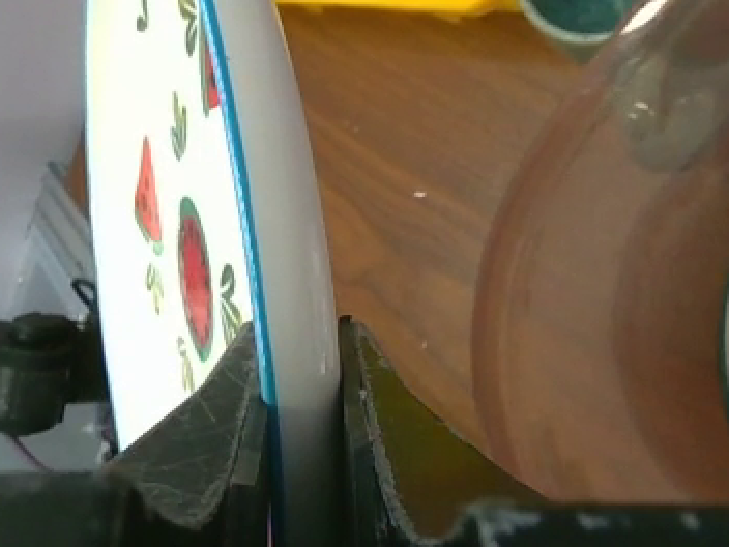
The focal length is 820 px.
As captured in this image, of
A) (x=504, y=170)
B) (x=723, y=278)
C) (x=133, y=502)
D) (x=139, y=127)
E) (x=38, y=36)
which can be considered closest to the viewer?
(x=133, y=502)

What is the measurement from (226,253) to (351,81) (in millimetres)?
383

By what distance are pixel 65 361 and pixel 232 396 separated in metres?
0.551

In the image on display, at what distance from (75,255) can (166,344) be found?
2.015 feet

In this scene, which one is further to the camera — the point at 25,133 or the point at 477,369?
the point at 25,133

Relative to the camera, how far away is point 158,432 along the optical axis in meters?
0.091

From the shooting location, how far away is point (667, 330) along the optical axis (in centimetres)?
30.1

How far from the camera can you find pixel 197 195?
0.627ft

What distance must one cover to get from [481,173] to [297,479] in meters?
0.369

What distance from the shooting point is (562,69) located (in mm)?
418

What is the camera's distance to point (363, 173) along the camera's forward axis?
1.711ft

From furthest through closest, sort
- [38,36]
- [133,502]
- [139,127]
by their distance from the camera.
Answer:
[38,36]
[139,127]
[133,502]

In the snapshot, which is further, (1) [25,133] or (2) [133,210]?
(1) [25,133]

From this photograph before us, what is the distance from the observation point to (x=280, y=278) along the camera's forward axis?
0.101 meters

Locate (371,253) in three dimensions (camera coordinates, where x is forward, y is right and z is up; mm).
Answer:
(513, 4, 13)

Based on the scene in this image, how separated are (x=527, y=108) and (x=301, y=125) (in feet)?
1.139

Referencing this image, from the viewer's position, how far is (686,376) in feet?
1.005

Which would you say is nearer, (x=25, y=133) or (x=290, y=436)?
(x=290, y=436)

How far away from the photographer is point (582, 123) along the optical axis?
230 mm

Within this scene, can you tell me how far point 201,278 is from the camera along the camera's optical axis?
192 millimetres

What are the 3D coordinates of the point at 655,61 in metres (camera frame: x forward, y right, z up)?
(0.222, 0.079, 0.058)

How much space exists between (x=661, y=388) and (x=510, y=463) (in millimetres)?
95

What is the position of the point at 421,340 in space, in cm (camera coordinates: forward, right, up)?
(48.1, 3.2, -3.9)
